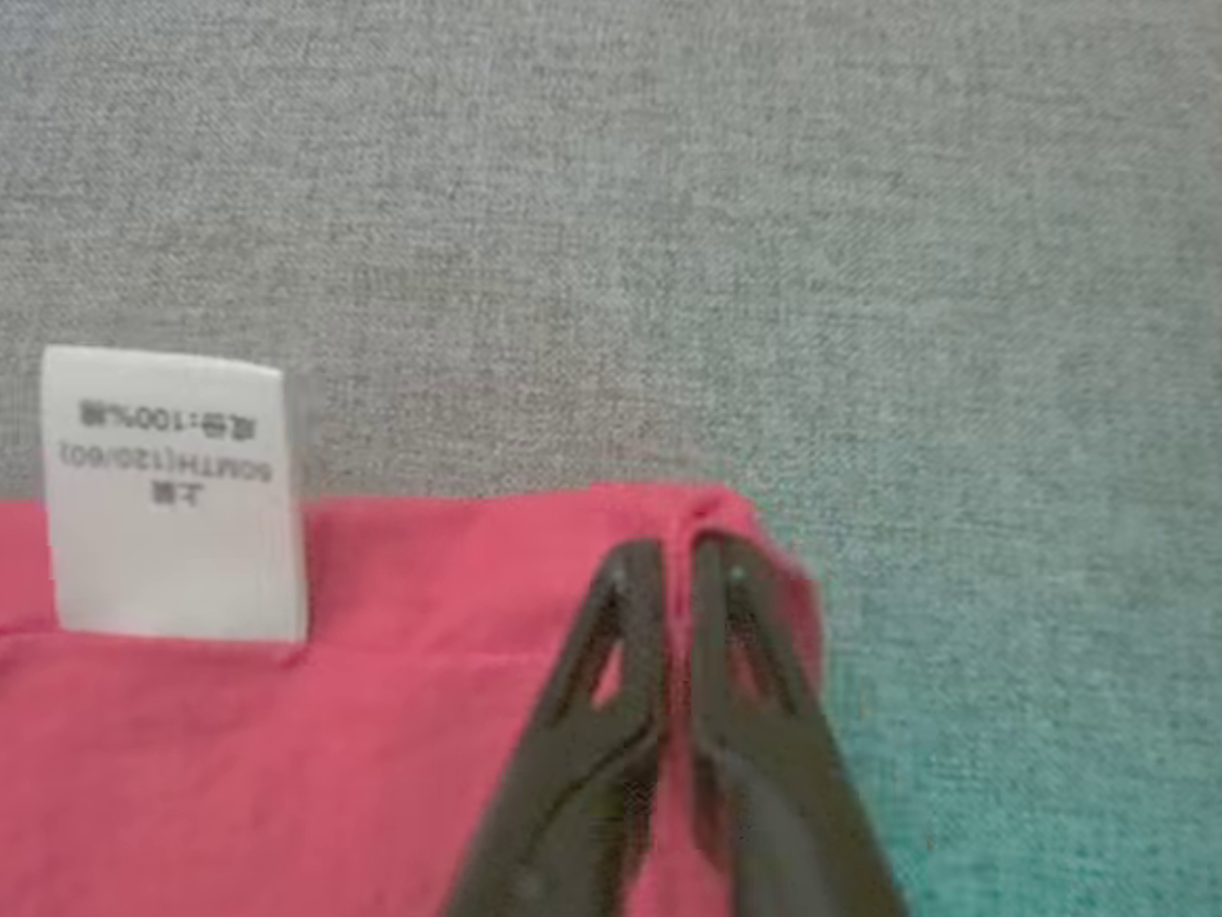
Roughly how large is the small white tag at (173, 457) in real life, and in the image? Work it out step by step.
Real span ≈ 3.0 cm
Edge pixels: (173, 355), (173, 635)
Span in the image = 635 - 355 = 280 px
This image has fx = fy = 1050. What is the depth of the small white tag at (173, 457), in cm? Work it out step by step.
Depth = focal length × real span / span in the image = 1050 × 3.0 / 280 = 11.2 cm
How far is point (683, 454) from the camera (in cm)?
12.7
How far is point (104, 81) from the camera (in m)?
0.152
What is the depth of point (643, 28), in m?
0.152
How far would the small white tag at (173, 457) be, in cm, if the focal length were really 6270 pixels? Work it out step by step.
Depth = focal length × real span / span in the image = 6270 × 3.0 / 280 = 67.2 cm
